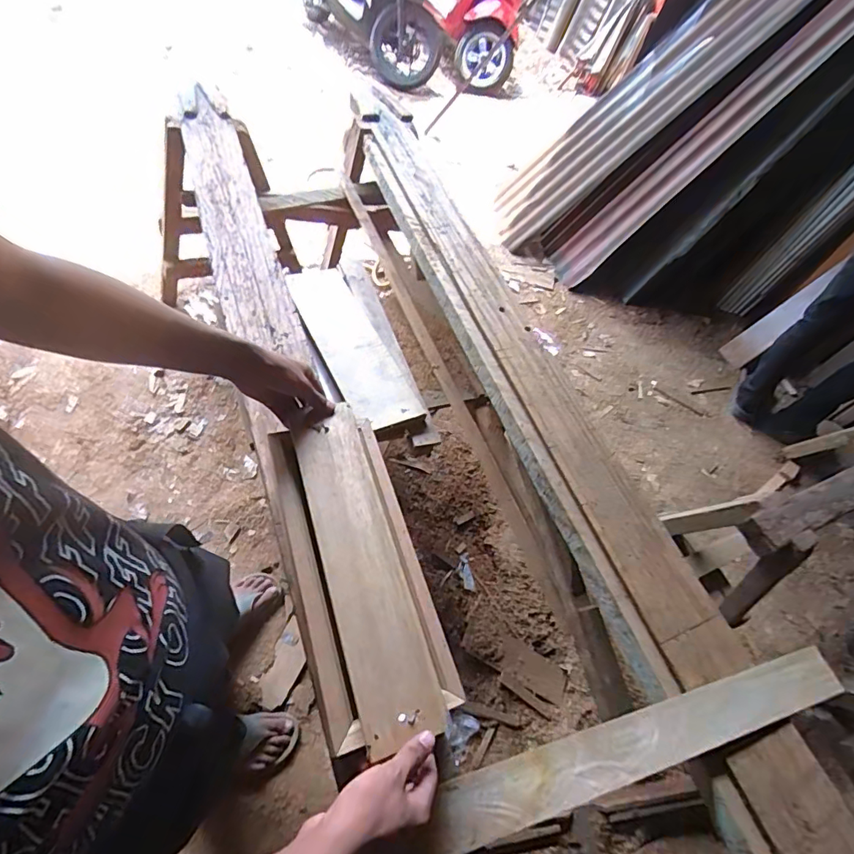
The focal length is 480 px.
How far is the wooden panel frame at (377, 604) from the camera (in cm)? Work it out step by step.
Endpoints: (341, 404), (435, 734)
Actual span ~ 42.8 cm
Apparent span = sqrt((435 - 341)**2 + (734 - 404)**2) = 343 px
Depth = focal length * actual span / apparent span = 480 * 42.8 / 343 = 59.9 cm
